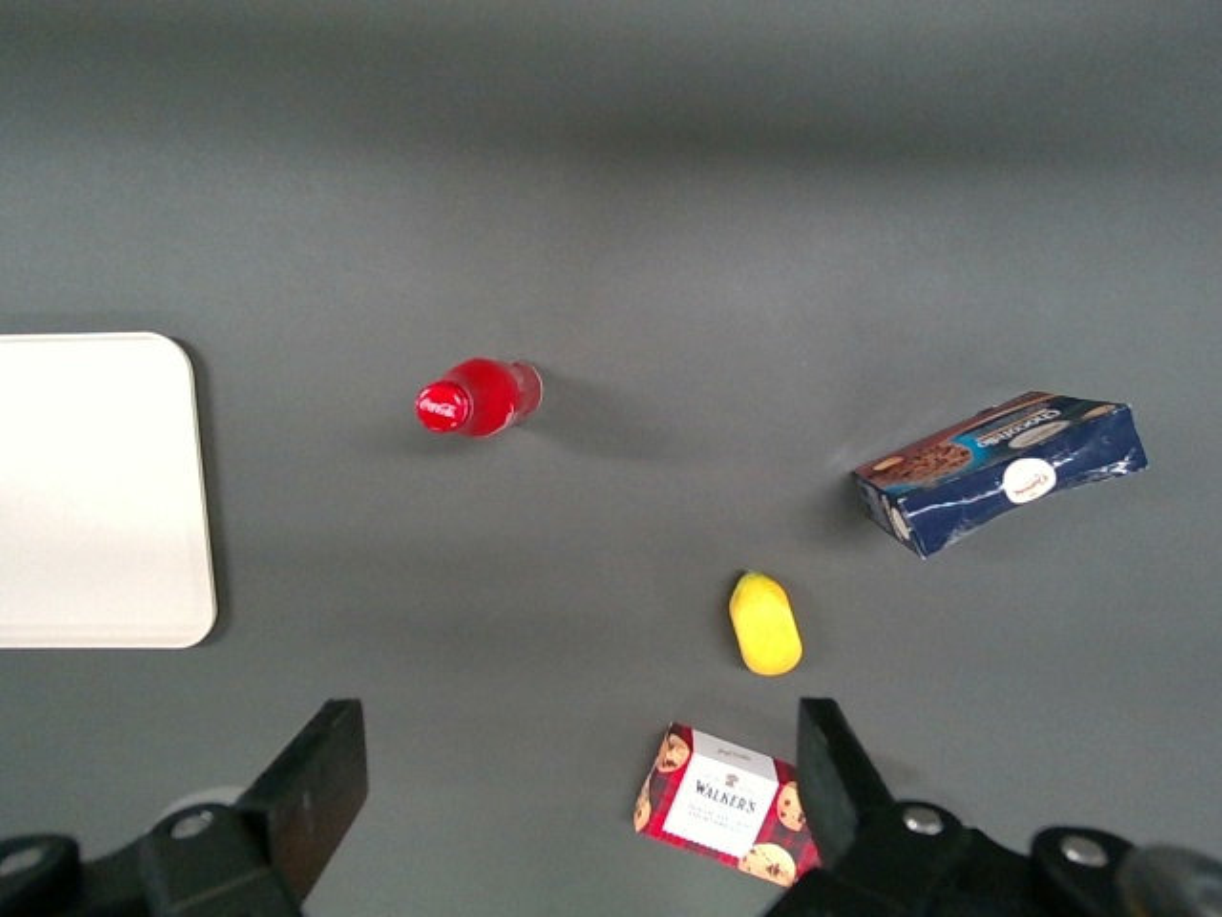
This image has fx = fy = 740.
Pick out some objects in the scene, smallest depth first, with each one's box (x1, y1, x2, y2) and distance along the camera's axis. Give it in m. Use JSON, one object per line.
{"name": "red bottle", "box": [416, 357, 542, 437], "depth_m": 0.450}
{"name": "yellow plastic object", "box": [729, 571, 802, 676], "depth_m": 0.565}
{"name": "red Walkers cookie box", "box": [634, 722, 819, 886], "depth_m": 0.590}
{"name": "white tray", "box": [0, 332, 216, 648], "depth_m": 0.623}

